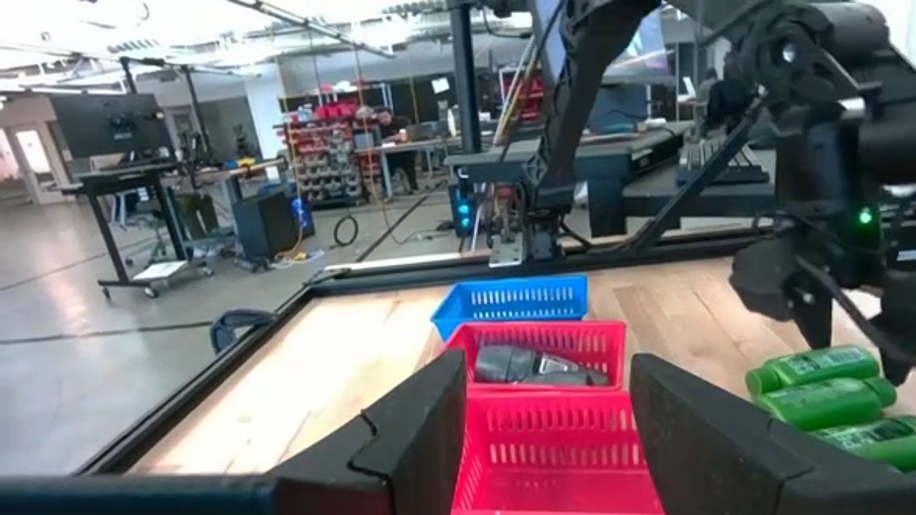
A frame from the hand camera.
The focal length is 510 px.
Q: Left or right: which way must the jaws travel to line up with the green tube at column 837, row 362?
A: Right.
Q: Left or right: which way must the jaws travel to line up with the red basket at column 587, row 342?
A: Right.
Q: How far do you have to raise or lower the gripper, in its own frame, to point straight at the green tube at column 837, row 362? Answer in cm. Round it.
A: 13 cm down.
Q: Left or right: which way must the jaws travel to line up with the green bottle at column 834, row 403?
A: Right.
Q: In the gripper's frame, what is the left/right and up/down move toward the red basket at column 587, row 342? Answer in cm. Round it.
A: 7 cm to the right, 16 cm down.
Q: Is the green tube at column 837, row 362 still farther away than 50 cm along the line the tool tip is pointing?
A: No.
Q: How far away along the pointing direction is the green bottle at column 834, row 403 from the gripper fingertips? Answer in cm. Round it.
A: 21 cm.
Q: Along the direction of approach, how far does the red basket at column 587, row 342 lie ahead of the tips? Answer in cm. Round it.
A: 33 cm.
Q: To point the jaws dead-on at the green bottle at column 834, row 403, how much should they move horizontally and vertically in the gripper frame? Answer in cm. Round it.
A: 22 cm to the right, 14 cm down.
